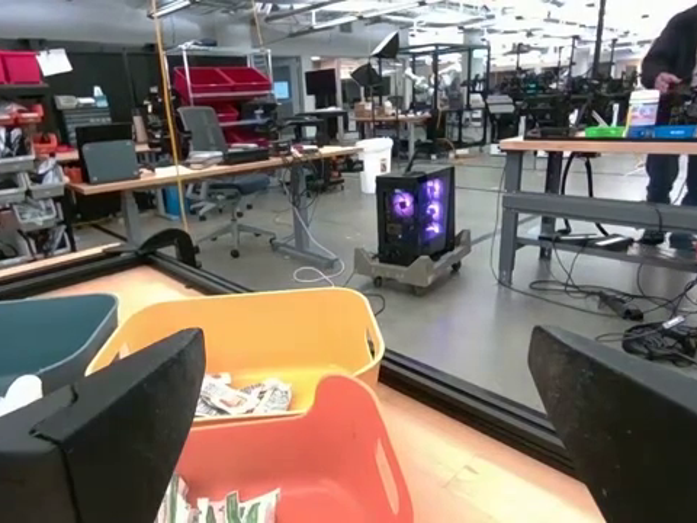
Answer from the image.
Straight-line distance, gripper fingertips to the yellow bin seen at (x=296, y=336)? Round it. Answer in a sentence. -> From the end effector fingertips to the yellow bin seen at (x=296, y=336) it is 34 cm.
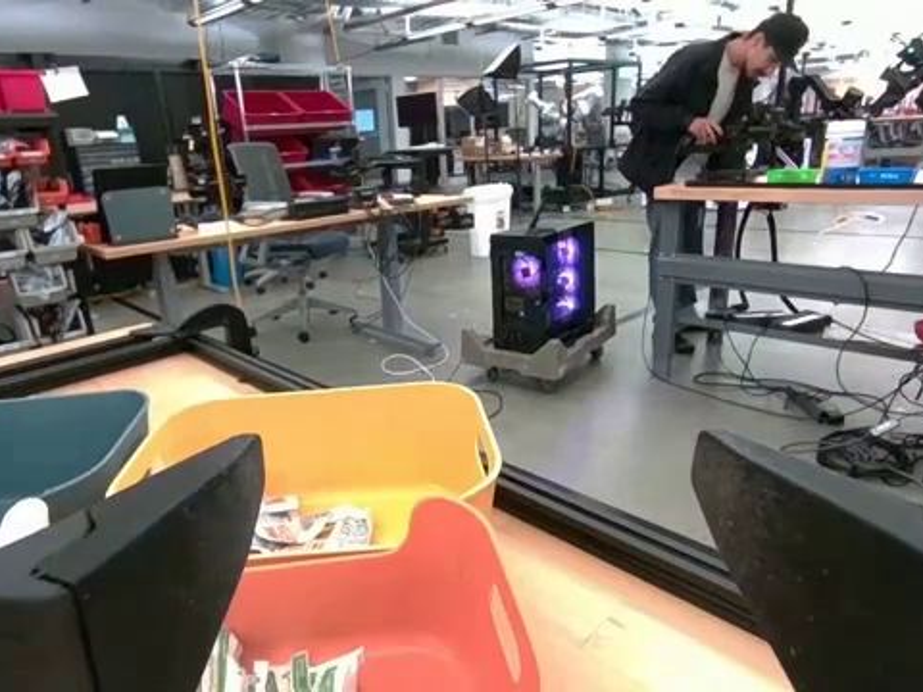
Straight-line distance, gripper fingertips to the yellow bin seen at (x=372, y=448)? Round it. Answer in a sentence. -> From the end effector fingertips to the yellow bin seen at (x=372, y=448) it is 34 cm.
